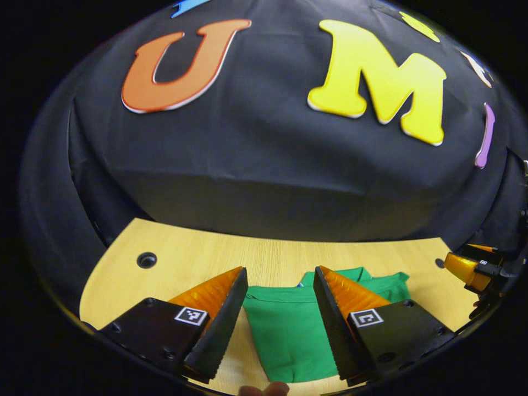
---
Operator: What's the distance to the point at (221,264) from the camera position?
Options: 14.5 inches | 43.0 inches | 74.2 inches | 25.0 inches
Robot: 14.5 inches
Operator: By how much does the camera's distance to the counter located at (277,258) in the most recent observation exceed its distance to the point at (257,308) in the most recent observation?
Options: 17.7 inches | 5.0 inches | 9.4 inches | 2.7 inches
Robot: 5.0 inches
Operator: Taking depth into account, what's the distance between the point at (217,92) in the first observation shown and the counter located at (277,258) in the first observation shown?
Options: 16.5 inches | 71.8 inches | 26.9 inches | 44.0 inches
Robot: 16.5 inches
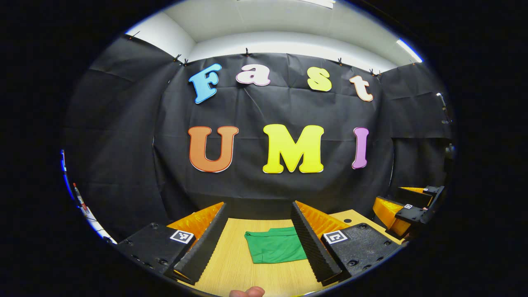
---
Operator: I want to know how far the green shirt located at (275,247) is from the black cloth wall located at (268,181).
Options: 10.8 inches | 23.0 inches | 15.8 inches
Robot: 15.8 inches
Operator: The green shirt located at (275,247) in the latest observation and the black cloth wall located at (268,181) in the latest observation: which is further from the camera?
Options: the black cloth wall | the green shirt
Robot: the black cloth wall
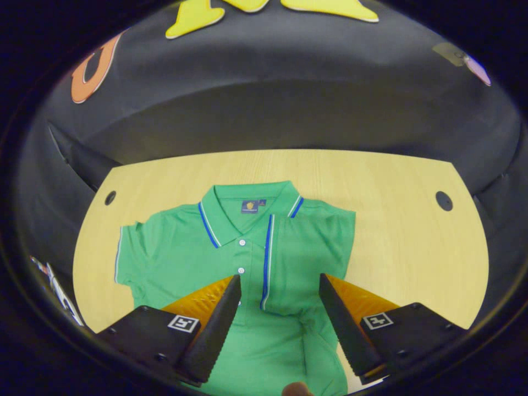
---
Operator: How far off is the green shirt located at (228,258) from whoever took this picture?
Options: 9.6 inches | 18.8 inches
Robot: 9.6 inches
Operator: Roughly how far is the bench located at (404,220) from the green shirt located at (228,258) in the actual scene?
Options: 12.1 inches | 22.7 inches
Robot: 12.1 inches
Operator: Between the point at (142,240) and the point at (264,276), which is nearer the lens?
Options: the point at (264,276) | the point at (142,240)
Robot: the point at (264,276)
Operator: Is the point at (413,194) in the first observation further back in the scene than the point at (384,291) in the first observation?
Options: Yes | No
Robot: Yes
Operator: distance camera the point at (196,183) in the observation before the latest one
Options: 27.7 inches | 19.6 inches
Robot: 27.7 inches
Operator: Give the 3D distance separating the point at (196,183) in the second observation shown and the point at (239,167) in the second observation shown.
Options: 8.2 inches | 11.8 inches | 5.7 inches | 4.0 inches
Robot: 11.8 inches
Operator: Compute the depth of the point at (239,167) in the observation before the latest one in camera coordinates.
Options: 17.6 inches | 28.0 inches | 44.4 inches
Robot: 28.0 inches
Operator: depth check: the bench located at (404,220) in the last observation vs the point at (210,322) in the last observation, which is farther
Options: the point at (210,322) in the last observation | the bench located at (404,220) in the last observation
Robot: the bench located at (404,220) in the last observation
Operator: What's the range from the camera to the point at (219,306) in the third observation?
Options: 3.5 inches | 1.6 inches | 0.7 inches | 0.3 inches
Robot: 3.5 inches
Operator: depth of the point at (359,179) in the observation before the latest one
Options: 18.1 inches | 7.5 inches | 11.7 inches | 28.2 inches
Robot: 28.2 inches
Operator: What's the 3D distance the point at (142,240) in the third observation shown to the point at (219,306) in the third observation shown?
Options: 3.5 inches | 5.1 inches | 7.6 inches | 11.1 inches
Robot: 11.1 inches
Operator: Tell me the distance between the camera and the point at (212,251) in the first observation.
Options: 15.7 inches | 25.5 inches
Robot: 15.7 inches
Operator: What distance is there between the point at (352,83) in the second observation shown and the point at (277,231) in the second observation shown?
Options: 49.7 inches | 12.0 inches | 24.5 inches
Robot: 49.7 inches
